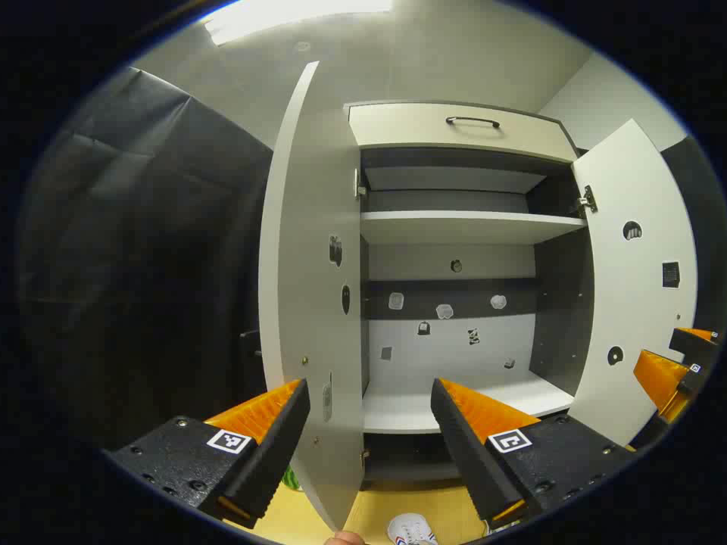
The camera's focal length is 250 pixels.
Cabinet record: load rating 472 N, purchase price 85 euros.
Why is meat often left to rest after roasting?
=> Resting lets the juices settle, so less liquid runs out when the meat is cut.
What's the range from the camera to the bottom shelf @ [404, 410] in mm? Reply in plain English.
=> 456 mm, roughly.
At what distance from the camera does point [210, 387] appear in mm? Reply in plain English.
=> 572 mm, roughly.
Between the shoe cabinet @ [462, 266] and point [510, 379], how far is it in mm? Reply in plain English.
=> Looks like 389 mm.
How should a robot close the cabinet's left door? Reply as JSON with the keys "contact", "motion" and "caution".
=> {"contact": "the free edge of the door, away from the hinges", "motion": "push gently so the door swings on its hinges towards the cabinet", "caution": "keep clear of the person's hand and foot near the door"}
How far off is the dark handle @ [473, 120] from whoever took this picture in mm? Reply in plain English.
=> About 399 mm from the camera.
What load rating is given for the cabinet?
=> 472 N
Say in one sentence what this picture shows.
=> A fisheye view from a gripper shows an open pale cabinet with small patches stuck inside it.
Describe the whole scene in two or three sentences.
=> A pale cabinet stands with both doors open, showing mostly empty shelves and small stickers or patches on its inner surfaces. Black sheeting hangs to the left, and a bright light is on the ceiling. Gripper fingers with orange parts and printed markers reach in from below, and a white shoe is on the floor.
